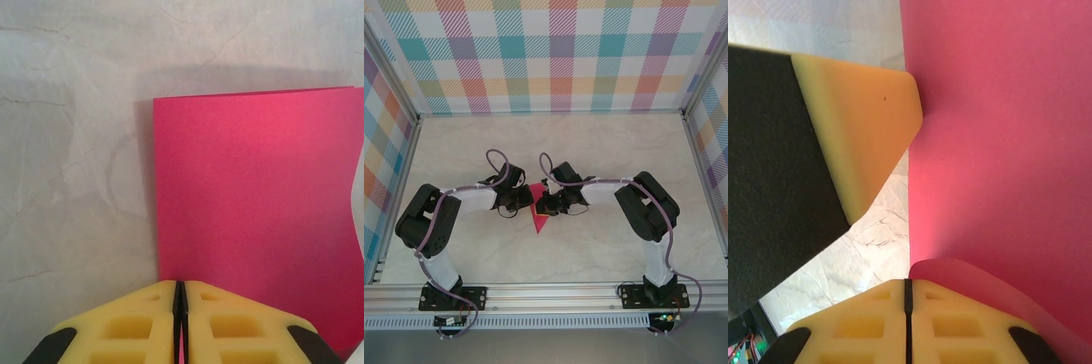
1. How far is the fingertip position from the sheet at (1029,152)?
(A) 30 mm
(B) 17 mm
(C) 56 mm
C
